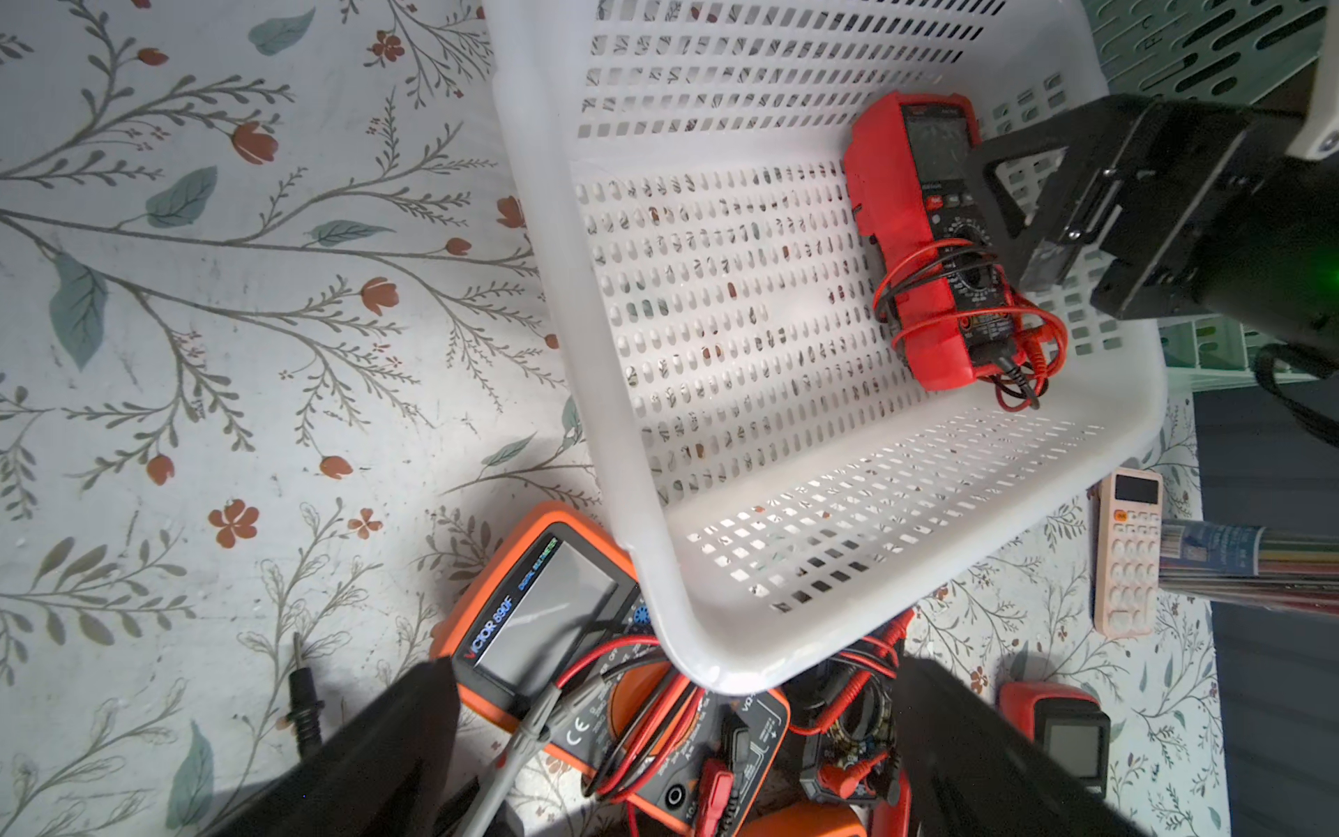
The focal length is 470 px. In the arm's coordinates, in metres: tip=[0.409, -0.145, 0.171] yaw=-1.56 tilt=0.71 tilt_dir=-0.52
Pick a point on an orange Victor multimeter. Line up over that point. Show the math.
Orange Victor multimeter: pixel (549, 616)
Going straight down, the gripper lands at: (561, 579)
Gap right in the picture: about -0.004 m
Gap up in the picture: about -0.014 m
Picture right, in the arm's axes = (cos(yaw), sin(yaw)) = (cos(-1.56), sin(-1.56)) = (0.011, -1.000)
Picture up, in the arm's axes = (-sin(yaw), cos(yaw)) = (1.000, 0.011)
Move = gap right * picture right + gap up * picture up = -0.004 * (0.011, -1.000) + (-0.014) * (1.000, 0.011) = (-0.014, 0.004) m
New position = tip + move = (0.409, -0.145) + (-0.014, 0.004) = (0.395, -0.141) m
Distance to move = sqrt((-0.014)^2 + 0.004^2) = 0.015 m
Lined up already (within 0.02 m)? 0.015 < 0.02, so yes
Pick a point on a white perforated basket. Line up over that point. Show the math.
White perforated basket: pixel (725, 644)
Going straight down, the gripper lands at: (561, 579)
Gap right in the picture: about 0.044 m
Gap up in the picture: about -0.013 m
Picture right, in the arm's axes = (cos(yaw), sin(yaw)) = (cos(-1.56), sin(-1.56)) = (0.011, -1.000)
Picture up, in the arm's axes = (-sin(yaw), cos(yaw)) = (1.000, 0.011)
Move = gap right * picture right + gap up * picture up = 0.044 * (0.011, -1.000) + (-0.013) * (1.000, 0.011) = (-0.013, -0.044) m
New position = tip + move = (0.409, -0.145) + (-0.013, -0.044) = (0.396, -0.189) m
Distance to move = sqrt((-0.013)^2 + (-0.044)^2) = 0.046 m
Lined up already (within 0.02 m)? 0.046 >= 0.02, so no
